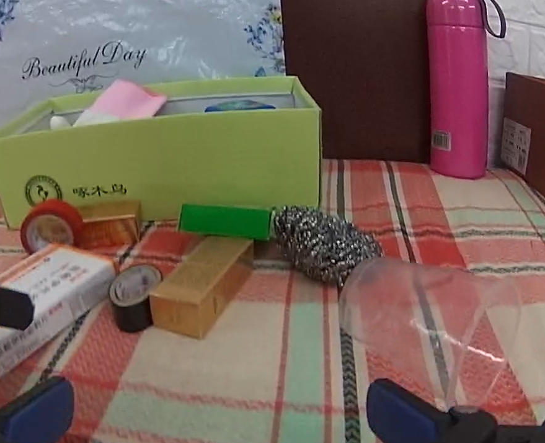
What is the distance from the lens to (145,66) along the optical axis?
0.496 metres

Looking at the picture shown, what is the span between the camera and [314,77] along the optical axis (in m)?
0.491

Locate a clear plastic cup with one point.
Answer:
(428,319)

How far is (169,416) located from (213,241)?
13.1cm

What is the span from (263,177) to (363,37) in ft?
0.735

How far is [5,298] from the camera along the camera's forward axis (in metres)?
0.176

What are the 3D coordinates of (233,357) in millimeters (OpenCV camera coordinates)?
(-19, 69, 229)

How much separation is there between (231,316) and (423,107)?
354 mm

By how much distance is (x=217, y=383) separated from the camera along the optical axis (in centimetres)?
21.1

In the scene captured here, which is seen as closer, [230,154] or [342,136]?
[230,154]

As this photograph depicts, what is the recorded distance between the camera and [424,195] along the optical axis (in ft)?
1.318

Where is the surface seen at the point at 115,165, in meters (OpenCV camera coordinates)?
(-0.123, -0.046, 0.348)

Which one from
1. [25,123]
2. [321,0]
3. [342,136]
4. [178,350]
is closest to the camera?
[178,350]

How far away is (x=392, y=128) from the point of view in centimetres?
50.4

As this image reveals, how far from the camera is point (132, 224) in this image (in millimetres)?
335

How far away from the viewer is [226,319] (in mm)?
257

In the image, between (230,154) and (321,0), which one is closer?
(230,154)
